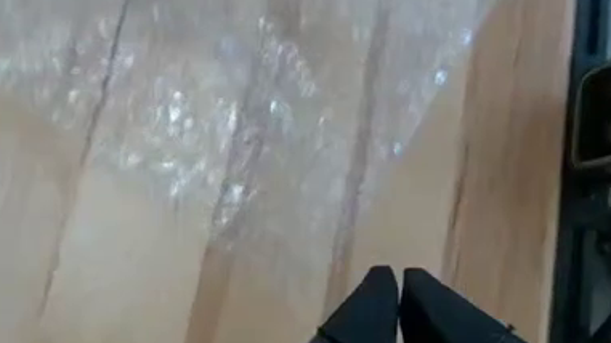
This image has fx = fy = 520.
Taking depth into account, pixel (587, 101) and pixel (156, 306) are 185 millimeters apart.
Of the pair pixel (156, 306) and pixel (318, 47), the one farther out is pixel (318, 47).
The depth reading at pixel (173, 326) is 171 millimeters.
